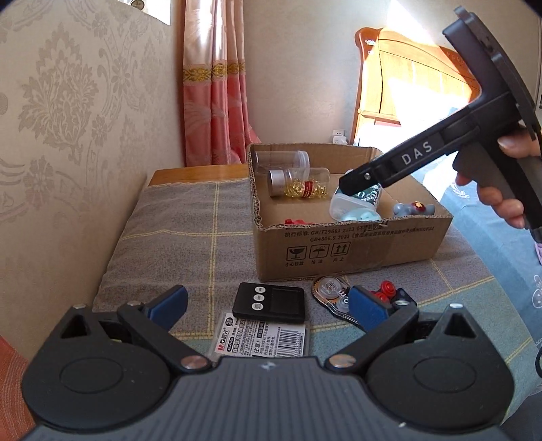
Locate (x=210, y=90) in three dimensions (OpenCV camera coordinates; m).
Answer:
(-0.200, -0.475, 0.765)

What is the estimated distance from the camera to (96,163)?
0.887ft

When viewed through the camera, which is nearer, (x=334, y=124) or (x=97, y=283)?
(x=97, y=283)

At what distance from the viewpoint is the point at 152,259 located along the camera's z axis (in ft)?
0.936

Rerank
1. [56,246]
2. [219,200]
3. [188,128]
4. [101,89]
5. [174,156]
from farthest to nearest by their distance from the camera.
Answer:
1. [188,128]
2. [174,156]
3. [219,200]
4. [101,89]
5. [56,246]

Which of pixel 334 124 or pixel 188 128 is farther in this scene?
pixel 334 124

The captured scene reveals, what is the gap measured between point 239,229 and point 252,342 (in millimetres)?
176

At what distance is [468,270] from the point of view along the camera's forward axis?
28.9 centimetres

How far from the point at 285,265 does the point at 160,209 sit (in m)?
0.227

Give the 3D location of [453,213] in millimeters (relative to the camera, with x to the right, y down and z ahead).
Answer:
(629, -49, 690)

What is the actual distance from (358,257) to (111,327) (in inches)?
10.02

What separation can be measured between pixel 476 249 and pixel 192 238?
31.03 inches

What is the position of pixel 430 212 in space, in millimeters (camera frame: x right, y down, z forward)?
(198, -18, 263)

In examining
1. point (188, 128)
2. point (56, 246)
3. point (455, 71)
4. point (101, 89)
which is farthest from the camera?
point (455, 71)

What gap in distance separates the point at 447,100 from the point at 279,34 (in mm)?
1142

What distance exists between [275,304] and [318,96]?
1.450 meters

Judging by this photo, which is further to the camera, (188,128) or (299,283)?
(188,128)

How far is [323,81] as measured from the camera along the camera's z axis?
1302mm

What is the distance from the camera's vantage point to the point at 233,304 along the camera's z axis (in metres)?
0.257

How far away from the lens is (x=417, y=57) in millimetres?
1113

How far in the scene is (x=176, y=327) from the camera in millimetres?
228

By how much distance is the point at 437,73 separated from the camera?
1160mm

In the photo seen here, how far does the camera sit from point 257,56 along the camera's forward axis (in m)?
1.163
